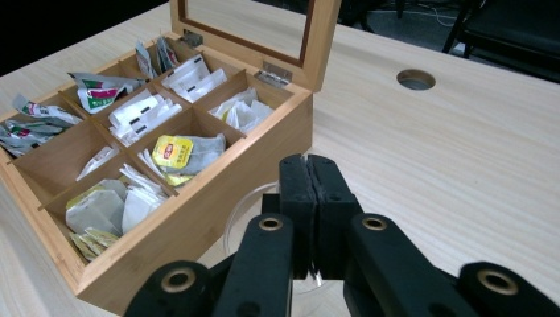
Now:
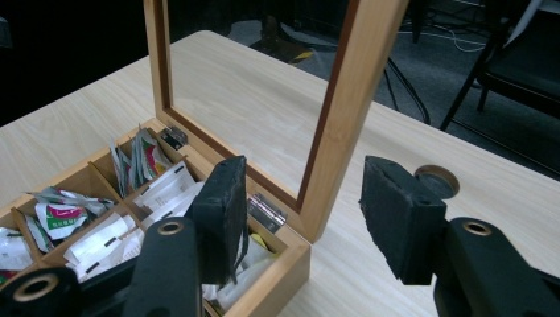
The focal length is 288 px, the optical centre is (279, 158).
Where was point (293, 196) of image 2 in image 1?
[296, 57]
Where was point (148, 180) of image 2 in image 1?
[172, 67]
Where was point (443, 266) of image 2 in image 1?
on the gripper
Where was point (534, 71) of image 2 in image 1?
[507, 25]
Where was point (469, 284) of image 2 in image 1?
on the gripper
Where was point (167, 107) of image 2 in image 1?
[182, 18]
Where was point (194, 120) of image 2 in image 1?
[208, 21]
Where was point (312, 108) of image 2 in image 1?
out of view
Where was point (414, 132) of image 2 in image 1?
[396, 49]
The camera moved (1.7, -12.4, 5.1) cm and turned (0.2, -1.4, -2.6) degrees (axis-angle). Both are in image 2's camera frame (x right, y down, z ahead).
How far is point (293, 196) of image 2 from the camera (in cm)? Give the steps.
Match in image 1: (296, 57)
Lens distortion: small
With the camera's turn undone = (296, 57) rotated by (-0.2, 1.4, 2.6) degrees = (308, 59)
Parallax in y = 59 - 196 = -137 px
Pixels from centre = 59 - 158 = -99 px
Depth = (focal length × move down - pixels from centre × move ahead) / parallax = (288 × (-12.4) - (-99) × 5.1) / (-137) = (-3571.2 - (-504.9)) / (-137) = -3066.3 / (-137) = 22.4 cm
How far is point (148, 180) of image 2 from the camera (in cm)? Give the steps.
Match in image 1: (172, 67)
Lens distortion: small
With the camera's turn undone = (172, 67) rotated by (-0.2, 1.4, 2.6) degrees = (184, 64)
Parallax in y = 64 - 180 = -116 px
Pixels from centre = 64 - 158 = -94 px
Depth = (focal length × move down - pixels from centre × move ahead) / parallax = (288 × (-12.4) - (-94) × 5.1) / (-116) = (-3571.2 - (-479.4)) / (-116) = -3091.8 / (-116) = 26.7 cm
